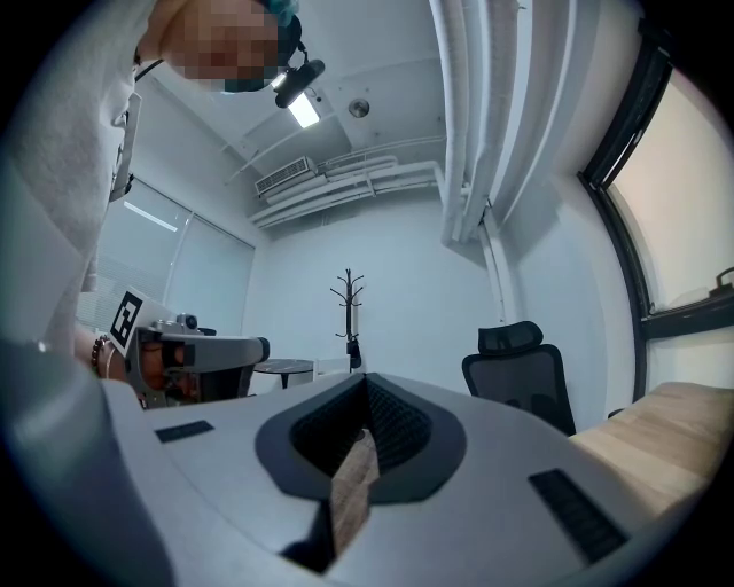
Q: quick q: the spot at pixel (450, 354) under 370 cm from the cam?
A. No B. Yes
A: B
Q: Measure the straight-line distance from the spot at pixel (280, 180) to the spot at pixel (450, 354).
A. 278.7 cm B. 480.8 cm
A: A
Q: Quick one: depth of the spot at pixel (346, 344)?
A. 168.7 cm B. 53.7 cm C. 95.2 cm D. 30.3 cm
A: A
